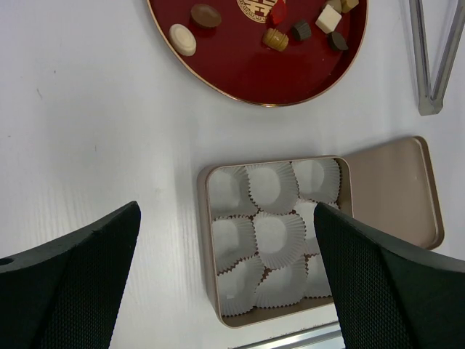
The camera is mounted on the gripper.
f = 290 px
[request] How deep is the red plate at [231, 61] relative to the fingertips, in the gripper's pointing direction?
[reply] 0.259 m.
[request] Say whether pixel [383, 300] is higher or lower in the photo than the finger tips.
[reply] Lower.
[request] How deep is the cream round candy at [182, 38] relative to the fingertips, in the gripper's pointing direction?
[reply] 0.253 m.
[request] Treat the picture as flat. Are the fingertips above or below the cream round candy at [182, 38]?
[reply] Below.
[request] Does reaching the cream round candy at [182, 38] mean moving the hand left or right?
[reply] Left.
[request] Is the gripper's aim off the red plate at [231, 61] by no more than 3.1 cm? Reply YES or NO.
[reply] NO.
